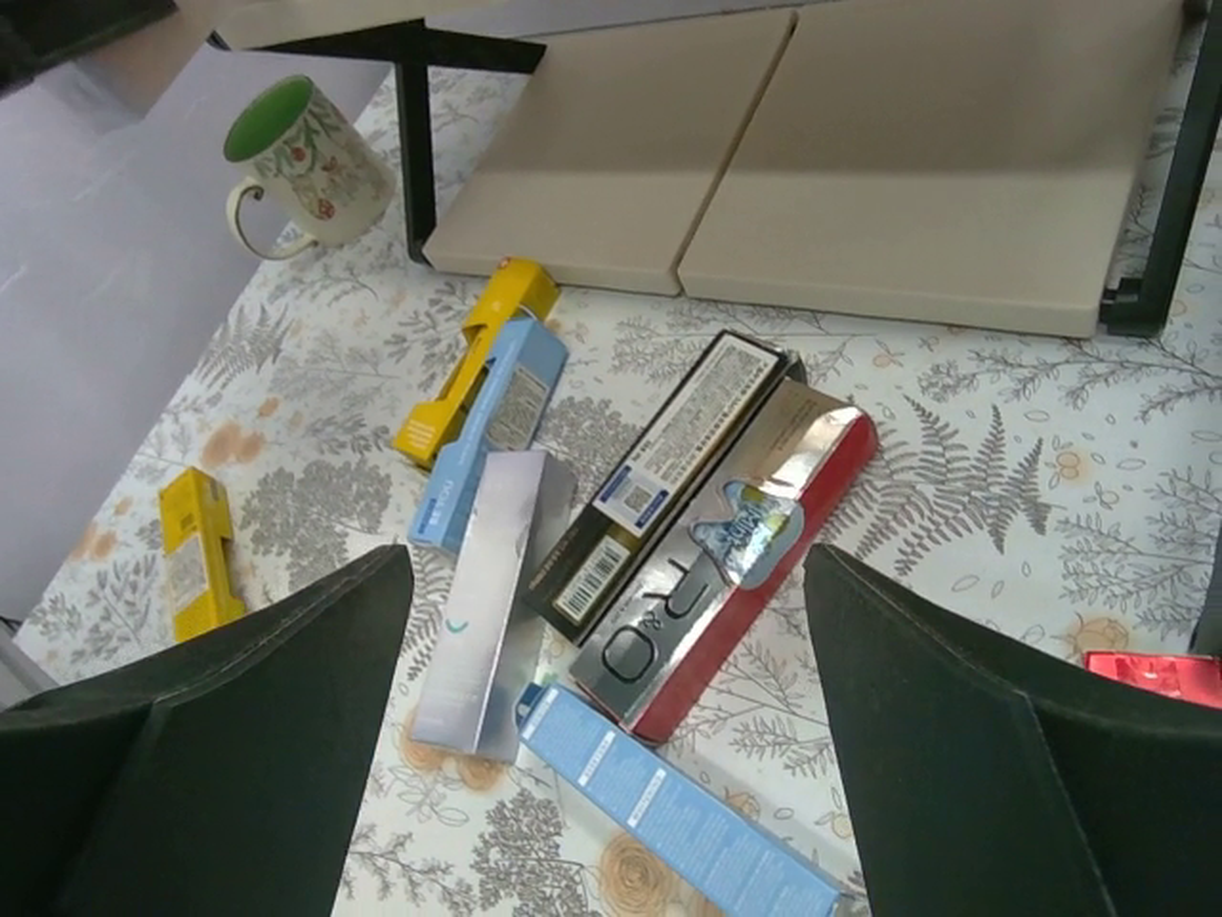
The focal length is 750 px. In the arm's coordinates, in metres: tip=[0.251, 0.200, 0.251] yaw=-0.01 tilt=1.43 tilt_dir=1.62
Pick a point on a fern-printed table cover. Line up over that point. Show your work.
Fern-printed table cover: at (1041, 491)
Going straight down, the gripper lands at: (836, 757)
Offset right in the image ≈ 0.112 m
Offset up in the image ≈ 0.107 m
Image right, in the arm's axes = (cos(yaw), sin(yaw)) = (cos(-0.01), sin(-0.01)) = (1.000, -0.010)
Image up, in the arm's axes = (-sin(yaw), cos(yaw)) = (0.010, 1.000)
Move = offset right · image right + offset up · image up = 0.112 · (1.000, -0.010) + 0.107 · (0.010, 1.000) = (0.113, 0.106) m
New position = tip + move = (0.251, 0.200) + (0.113, 0.106) = (0.364, 0.306) m
Length of the move = √(0.113² + 0.106²) = 0.155 m
Lined up before the move (within 0.02 m)? 0.155 ≥ 0.02, so no
